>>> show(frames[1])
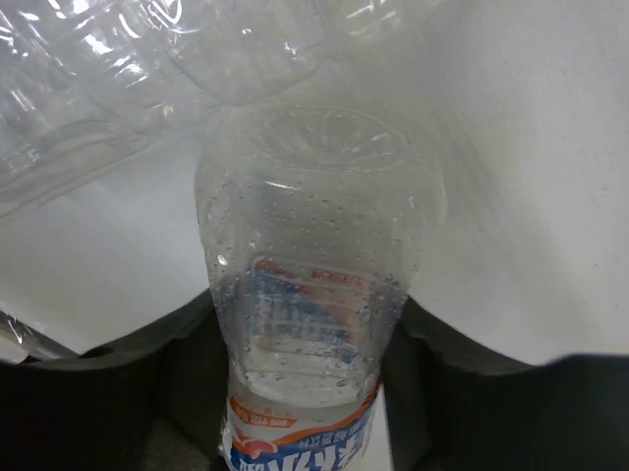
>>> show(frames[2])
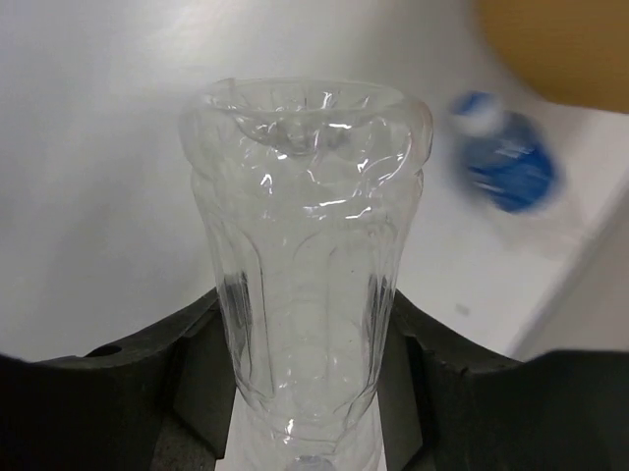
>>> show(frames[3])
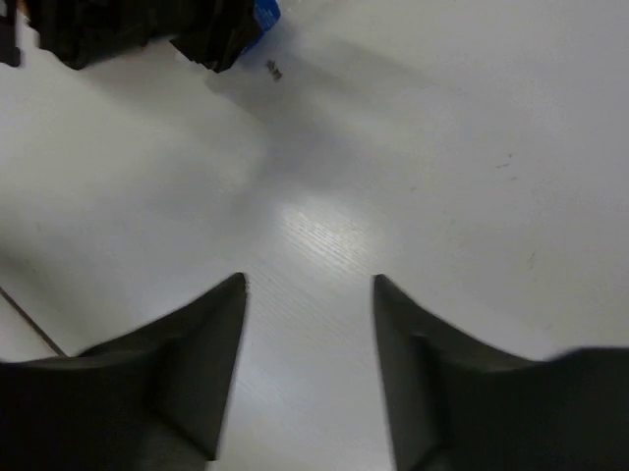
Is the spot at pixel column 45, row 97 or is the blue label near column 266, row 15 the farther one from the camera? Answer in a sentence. The spot at pixel column 45, row 97 is more distant.
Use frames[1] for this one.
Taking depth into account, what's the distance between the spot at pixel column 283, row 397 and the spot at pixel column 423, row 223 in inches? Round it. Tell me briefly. 3 in or so.
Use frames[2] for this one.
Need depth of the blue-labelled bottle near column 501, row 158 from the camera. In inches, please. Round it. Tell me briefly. Estimated at 12 in.
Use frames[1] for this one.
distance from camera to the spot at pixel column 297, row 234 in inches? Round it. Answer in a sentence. It's about 5 in away.
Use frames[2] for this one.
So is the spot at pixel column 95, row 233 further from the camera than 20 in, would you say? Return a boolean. false
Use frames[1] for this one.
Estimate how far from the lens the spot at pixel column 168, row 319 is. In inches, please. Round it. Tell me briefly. Around 4 in.
